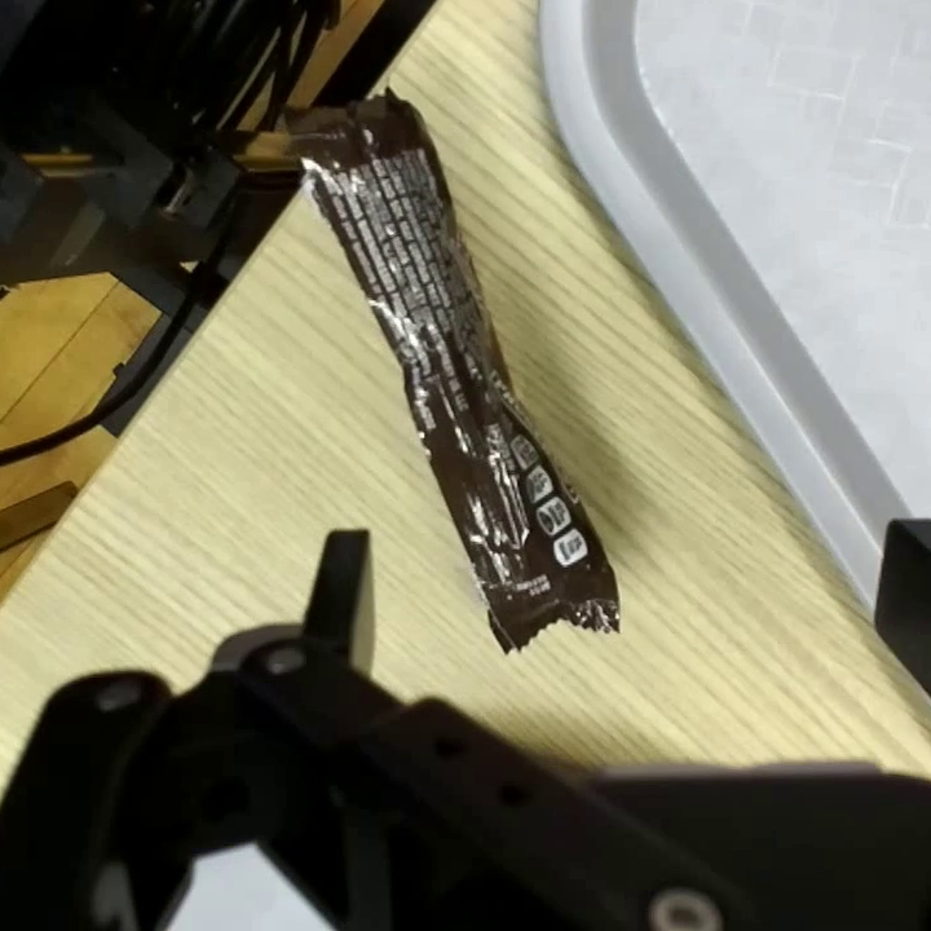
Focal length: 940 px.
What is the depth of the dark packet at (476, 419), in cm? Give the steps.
Actual size ≈ 12.7 cm
Edge pixels: (345, 108), (560, 618)
Apparent size = √((560 - 345)² + (618 - 108)²) = 553 px
Distance = focal length × actual size / apparent size = 940 × 12.7 / 553 = 21.6 cm
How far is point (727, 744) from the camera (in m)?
0.255
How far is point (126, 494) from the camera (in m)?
0.263
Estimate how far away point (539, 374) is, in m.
0.238
